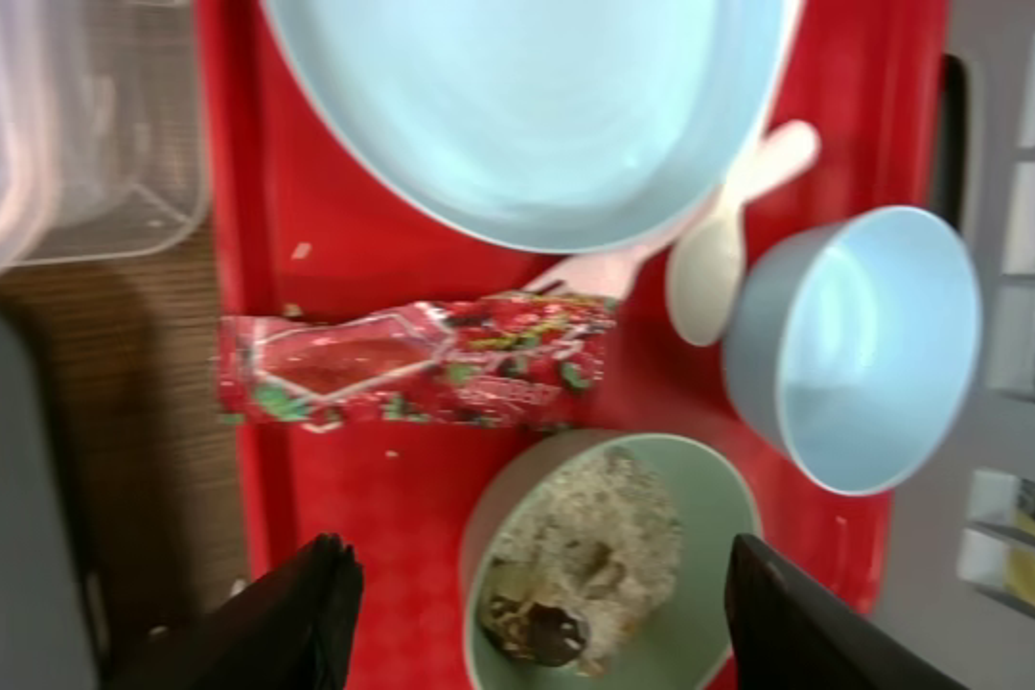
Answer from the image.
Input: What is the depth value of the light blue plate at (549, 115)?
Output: 0.222 m.
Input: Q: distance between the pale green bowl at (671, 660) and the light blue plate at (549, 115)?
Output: 0.216 m.
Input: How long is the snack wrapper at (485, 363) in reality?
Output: 0.133 m.
